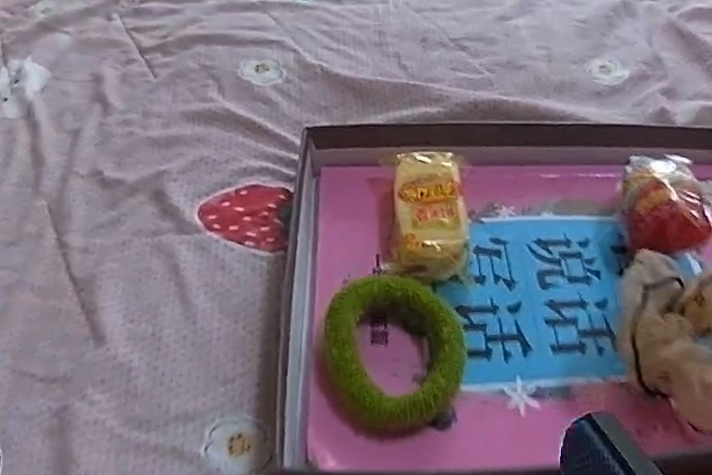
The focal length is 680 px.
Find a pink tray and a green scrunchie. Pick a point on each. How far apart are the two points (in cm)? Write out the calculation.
Pink tray: pixel (529, 170), depth ~ 41.7 cm
Green scrunchie: pixel (365, 299), depth ~ 33.1 cm
Offset across the image ~ 13.8 cm
Depth offset = 41.7 - 33.1 = 8.6 cm
Total distance = sqrt(offset across the image**2 + depth offset**2) = sqrt(13.8**2 + 8.6**2) = 16.3 cm
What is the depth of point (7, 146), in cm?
48.2
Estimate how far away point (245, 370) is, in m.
0.338
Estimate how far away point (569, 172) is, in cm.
41.3
